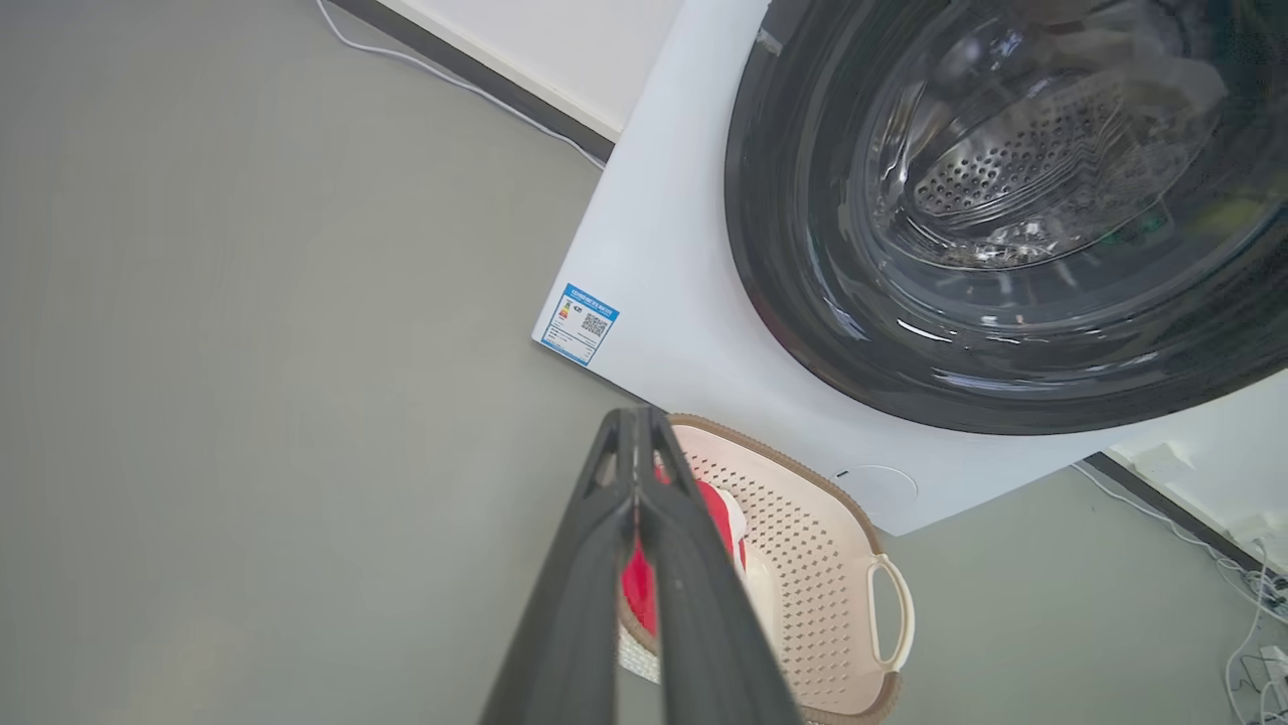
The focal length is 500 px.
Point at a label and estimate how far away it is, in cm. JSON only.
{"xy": [584, 318], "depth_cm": 58.7}
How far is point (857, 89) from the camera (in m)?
0.356
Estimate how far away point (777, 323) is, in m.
0.478
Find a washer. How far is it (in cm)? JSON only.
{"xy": [928, 260], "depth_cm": 44.3}
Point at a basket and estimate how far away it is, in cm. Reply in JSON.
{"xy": [816, 557], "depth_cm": 53.7}
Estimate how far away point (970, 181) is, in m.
0.403
